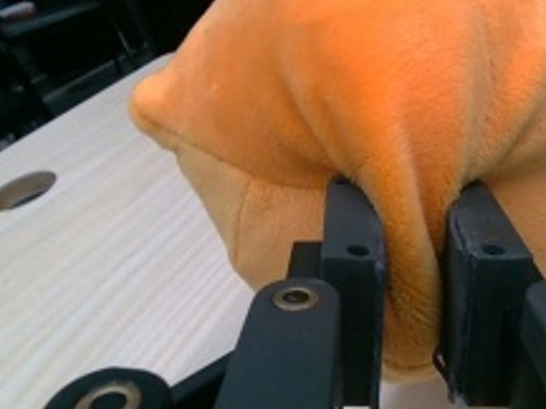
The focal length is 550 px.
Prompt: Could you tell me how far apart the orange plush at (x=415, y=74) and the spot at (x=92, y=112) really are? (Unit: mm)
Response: Straight line: 496 millimetres.

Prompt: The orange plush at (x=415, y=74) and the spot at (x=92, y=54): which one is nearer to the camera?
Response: The orange plush at (x=415, y=74) is closest.

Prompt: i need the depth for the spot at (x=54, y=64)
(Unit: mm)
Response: The spot at (x=54, y=64) sits about 2173 millimetres away.

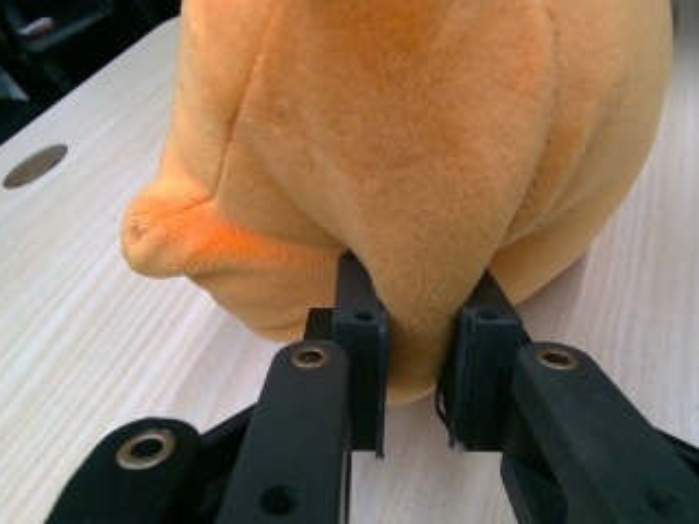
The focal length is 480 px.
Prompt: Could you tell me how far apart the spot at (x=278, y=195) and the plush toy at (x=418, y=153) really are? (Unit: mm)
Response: Straight line: 29 millimetres.

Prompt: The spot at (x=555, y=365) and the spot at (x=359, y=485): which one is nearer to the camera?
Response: The spot at (x=555, y=365) is closest.

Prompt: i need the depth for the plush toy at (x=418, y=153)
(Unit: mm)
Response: The plush toy at (x=418, y=153) sits about 73 millimetres away.

